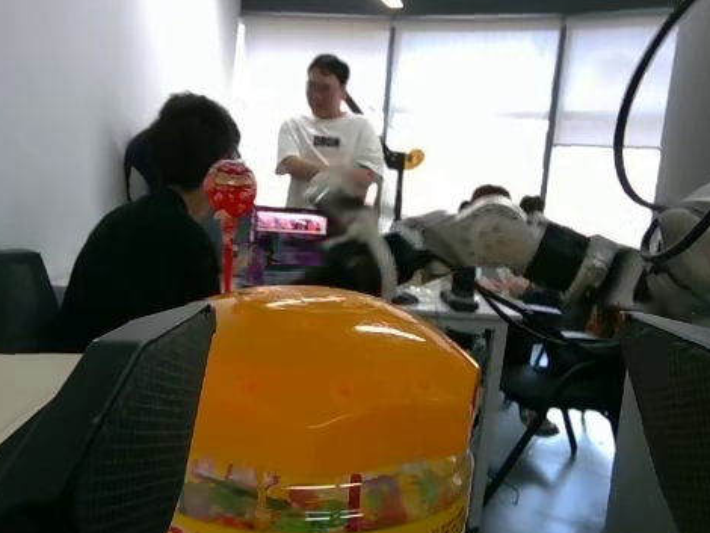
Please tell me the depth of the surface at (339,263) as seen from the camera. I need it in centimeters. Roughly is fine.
50 centimeters

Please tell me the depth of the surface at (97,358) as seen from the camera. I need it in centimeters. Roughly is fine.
7 centimeters

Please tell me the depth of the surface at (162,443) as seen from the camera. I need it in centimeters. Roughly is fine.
8 centimeters

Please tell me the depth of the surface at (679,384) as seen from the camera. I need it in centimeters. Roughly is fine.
8 centimeters

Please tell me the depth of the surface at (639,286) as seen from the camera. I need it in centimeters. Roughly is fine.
44 centimeters

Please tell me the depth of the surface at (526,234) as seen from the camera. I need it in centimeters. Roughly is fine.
47 centimeters

